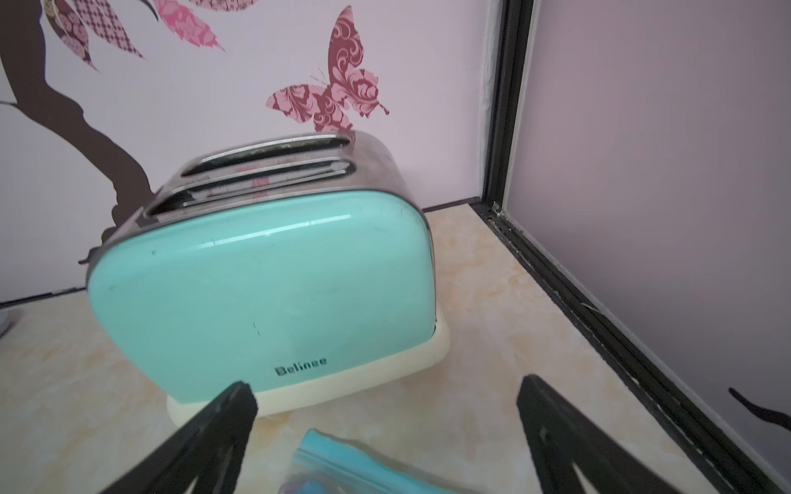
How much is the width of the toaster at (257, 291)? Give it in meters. Something like 0.239 meters.
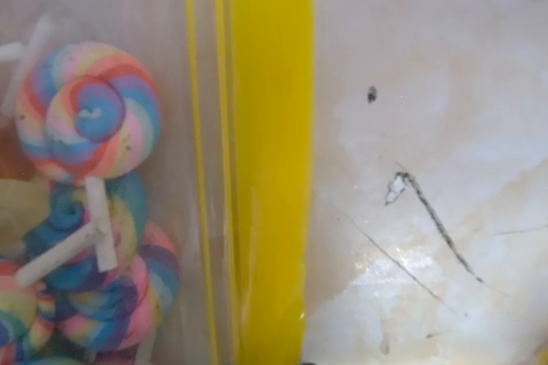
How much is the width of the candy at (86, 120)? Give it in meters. Something like 0.027 meters.
